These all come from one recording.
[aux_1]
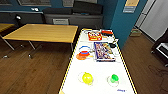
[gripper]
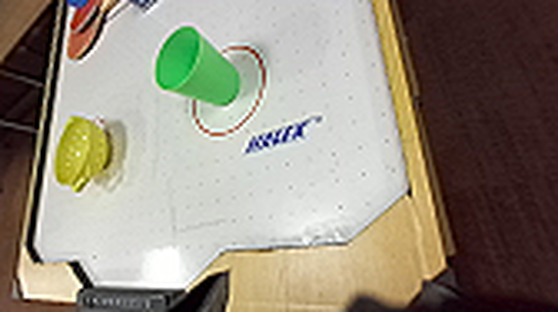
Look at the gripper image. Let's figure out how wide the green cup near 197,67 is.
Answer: 6.1cm
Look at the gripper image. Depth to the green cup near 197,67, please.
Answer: 31.6cm
